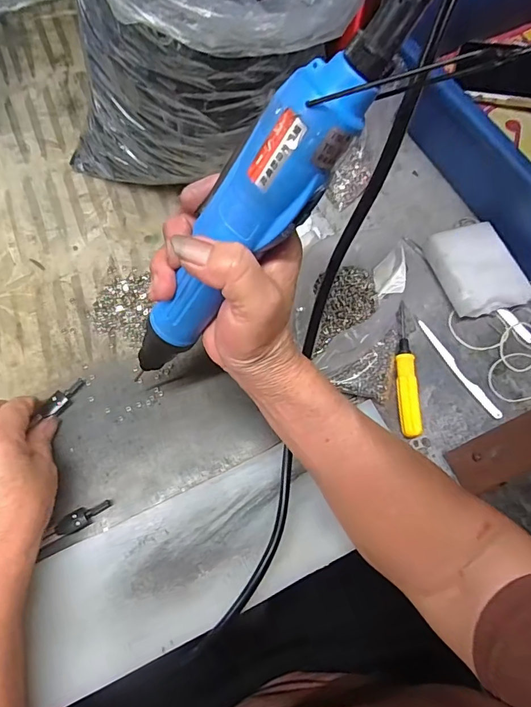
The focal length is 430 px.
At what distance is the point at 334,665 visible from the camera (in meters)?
0.38

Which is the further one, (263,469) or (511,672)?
(263,469)

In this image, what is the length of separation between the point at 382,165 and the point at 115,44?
0.19m

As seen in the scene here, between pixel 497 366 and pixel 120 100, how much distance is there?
0.37 metres

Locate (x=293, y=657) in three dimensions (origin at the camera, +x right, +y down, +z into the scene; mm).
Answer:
(26, 291, 394)

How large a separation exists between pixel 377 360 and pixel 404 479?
122 mm

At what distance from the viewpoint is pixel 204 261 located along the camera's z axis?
0.20 m

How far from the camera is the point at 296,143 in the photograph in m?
0.17

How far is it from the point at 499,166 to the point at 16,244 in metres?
0.43

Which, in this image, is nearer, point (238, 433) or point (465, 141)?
point (238, 433)

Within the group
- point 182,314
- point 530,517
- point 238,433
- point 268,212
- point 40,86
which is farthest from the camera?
point 530,517

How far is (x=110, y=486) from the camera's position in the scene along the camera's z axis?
32.4 centimetres

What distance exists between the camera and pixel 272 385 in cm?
25.1

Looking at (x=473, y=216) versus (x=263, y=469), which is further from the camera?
(x=473, y=216)

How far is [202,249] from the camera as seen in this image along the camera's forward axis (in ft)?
0.67

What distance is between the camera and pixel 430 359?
1.249 ft

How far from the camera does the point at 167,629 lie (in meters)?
0.28

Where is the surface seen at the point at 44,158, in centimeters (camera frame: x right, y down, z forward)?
(-22.2, -19.4, 43.2)

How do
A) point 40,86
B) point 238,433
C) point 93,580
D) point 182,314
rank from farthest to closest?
1. point 40,86
2. point 238,433
3. point 93,580
4. point 182,314

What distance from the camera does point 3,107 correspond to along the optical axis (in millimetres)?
447

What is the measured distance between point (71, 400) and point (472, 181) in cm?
40.6

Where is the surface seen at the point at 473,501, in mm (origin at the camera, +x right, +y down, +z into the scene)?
(129, 93, 270)

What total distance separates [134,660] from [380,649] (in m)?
0.22
